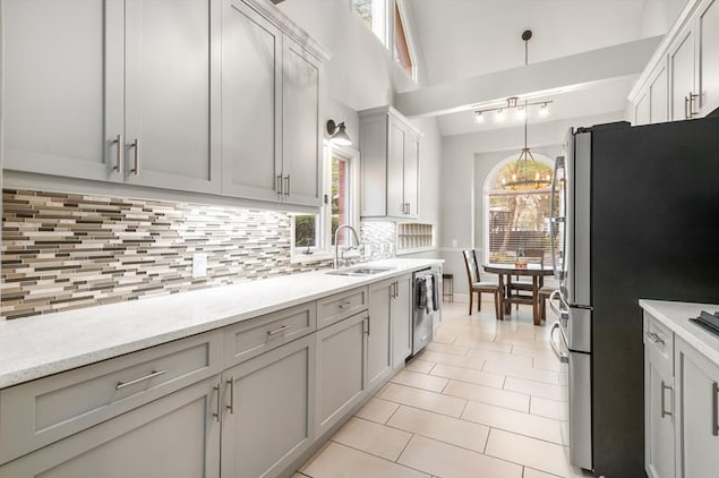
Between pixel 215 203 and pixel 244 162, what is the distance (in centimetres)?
28

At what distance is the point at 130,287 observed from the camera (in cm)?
165

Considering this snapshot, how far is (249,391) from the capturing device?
4.89 feet

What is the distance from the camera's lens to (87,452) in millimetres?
978

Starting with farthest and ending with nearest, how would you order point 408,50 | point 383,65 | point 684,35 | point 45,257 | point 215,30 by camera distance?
point 408,50
point 383,65
point 684,35
point 215,30
point 45,257

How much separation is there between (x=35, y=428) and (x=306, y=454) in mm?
1390

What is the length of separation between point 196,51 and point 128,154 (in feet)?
2.02

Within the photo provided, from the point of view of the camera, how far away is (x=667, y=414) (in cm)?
145

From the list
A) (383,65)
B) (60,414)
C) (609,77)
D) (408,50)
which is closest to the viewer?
(60,414)

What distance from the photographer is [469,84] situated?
4.37m

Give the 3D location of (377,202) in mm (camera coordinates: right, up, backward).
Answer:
(197, 398, -3761)

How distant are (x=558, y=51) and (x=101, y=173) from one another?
5838 millimetres

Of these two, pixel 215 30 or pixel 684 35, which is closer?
pixel 215 30

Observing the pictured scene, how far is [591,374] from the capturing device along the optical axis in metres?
1.86

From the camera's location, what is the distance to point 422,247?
580cm

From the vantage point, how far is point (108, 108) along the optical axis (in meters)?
1.26

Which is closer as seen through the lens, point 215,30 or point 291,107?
point 215,30

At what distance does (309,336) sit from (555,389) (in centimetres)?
226

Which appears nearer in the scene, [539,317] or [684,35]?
[684,35]

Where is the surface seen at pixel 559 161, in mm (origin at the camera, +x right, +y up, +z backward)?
(1311, 507, -2273)

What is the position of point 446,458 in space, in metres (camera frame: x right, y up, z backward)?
(0.50, -1.25, -1.99)

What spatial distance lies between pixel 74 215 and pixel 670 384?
2539 millimetres

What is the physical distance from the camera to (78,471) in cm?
96
